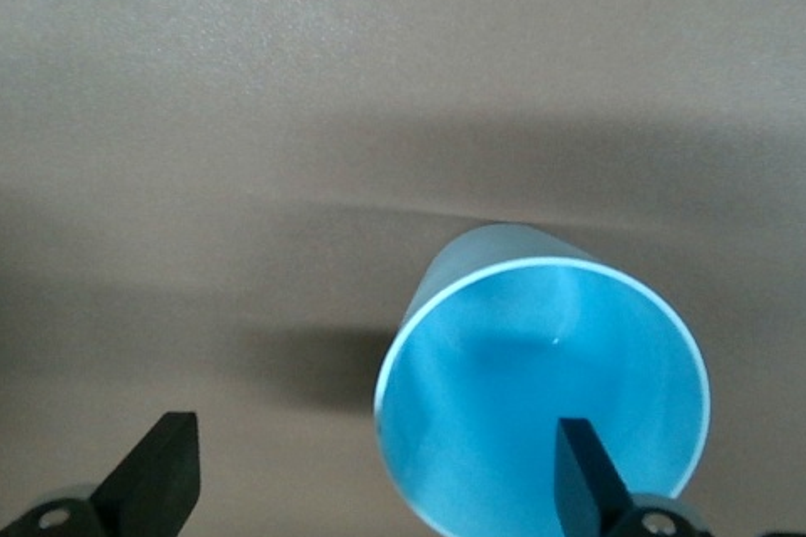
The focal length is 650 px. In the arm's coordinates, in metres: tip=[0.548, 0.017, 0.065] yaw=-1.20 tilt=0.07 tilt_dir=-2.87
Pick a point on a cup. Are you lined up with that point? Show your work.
Cup: pixel (539, 406)
Spot straight below the gripper: (391, 352)
Error right in the picture ~ 0.049 m
Error up in the picture ~ -0.009 m
Picture right, in the arm's axes = (cos(yaw), sin(yaw)) = (cos(-1.20), sin(-1.20)) = (0.362, -0.932)
Picture up, in the arm's axes = (-sin(yaw), cos(yaw)) = (0.932, 0.362)
Move = error right * picture right + error up * picture up = 0.049 * (0.362, -0.932) + (-0.009) * (0.932, 0.362) = (0.009, -0.049) m
Goal = tip + move = (0.548, 0.017) + (0.009, -0.049) = (0.557, -0.032) m
Distance to move = sqrt(0.009**2 + (-0.049)**2) = 0.050 m
Lined up (within 0.02 m)? 0.050 >= 0.02, so no
